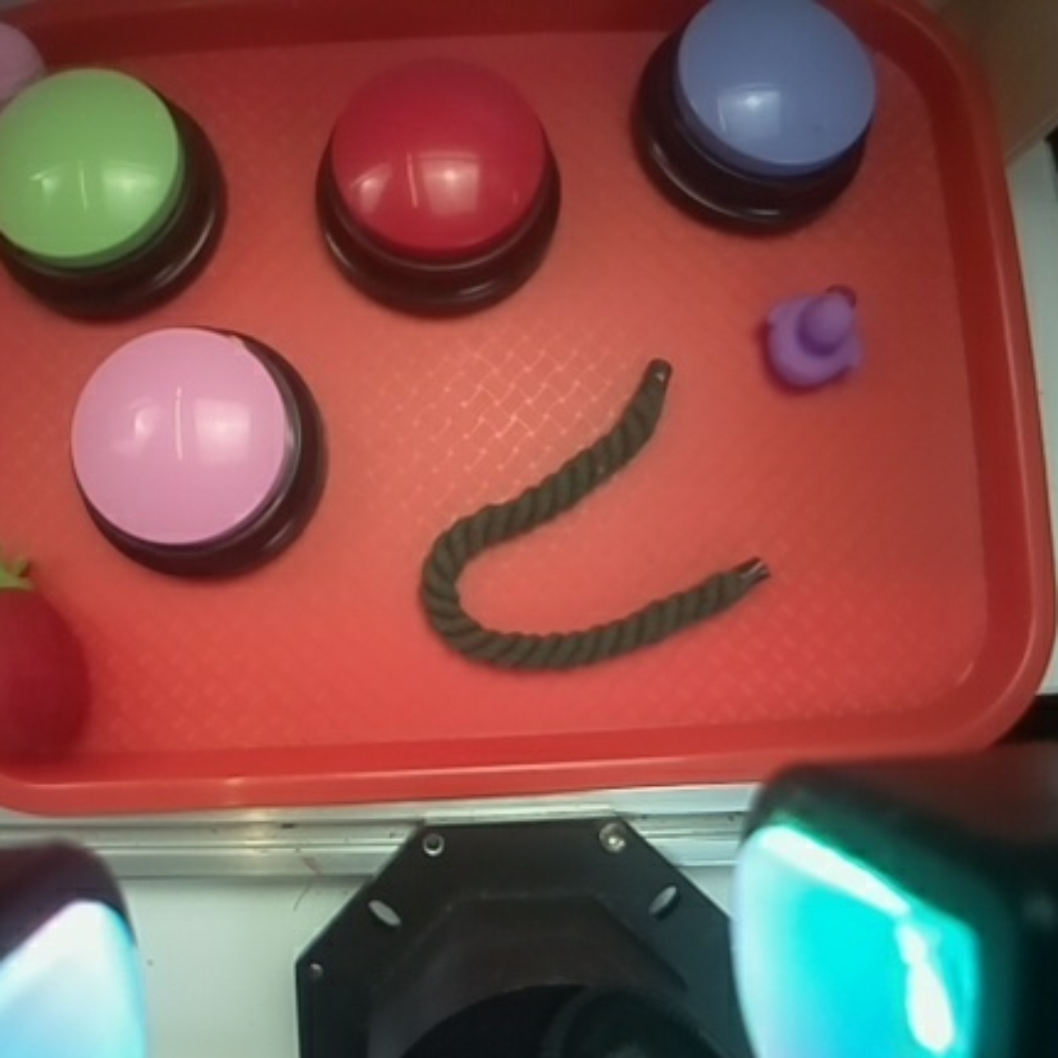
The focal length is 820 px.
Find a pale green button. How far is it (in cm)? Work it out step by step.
Location: (82, 159)
Edges: (9, 241), (155, 94)
Apparent size = √((155 − 9)² + (241 − 94)²) = 207 px
Actual size ≈ 6.9 cm
Depth = focal length × actual size ÷ apparent size = 820 × 6.9 ÷ 207 = 27.3 cm
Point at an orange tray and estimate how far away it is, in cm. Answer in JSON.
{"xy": [297, 684], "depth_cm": 28.5}
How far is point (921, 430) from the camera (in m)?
0.295
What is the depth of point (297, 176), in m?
0.293
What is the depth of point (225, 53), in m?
0.295
